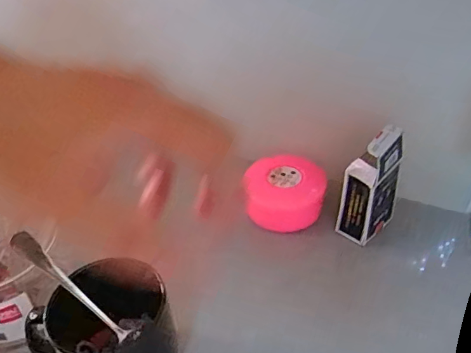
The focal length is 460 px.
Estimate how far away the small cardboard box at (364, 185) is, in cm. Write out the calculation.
Edges: (385, 127), (365, 244)
Real size: about 12.8 cm
Size in the image = sqrt((385 - 365)^2 + (244 - 127)^2) = 119 px
Distance from the camera = focal length * real size / size in the image = 460 * 12.8 / 119 = 49.5 cm
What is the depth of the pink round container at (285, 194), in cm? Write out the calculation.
Edges: (244, 187), (326, 187)
Real size: about 9.8 cm
Size in the image = 326 - 244 = 82 px
Distance from the camera = focal length * real size / size in the image = 460 * 9.8 / 82 = 55.0 cm
